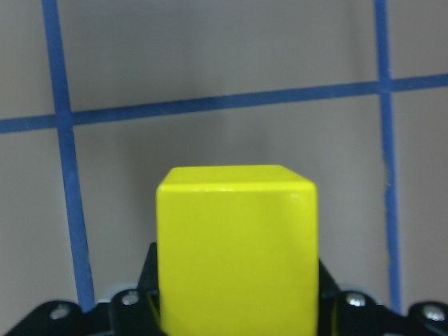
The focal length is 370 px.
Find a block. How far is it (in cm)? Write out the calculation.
Position in the image: (237, 227)
Endpoints: (158, 250), (318, 250)
Apparent span = 318 − 158 = 160 px
Real span ≈ 5.0 cm
Distance from the camera = focal length × real span ÷ apparent span = 370 × 5.0 ÷ 160 = 11.6 cm
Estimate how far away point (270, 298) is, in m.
0.116
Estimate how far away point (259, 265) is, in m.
0.115
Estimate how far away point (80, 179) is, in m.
0.272
